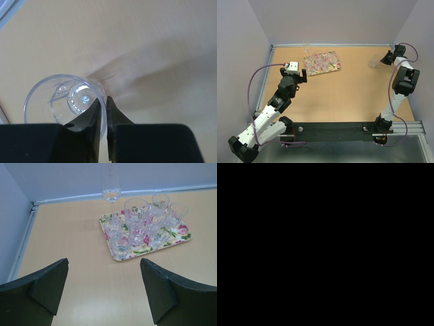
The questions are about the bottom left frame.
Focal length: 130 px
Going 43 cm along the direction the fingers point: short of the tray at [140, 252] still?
No
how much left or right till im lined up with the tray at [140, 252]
Right 11.3 cm
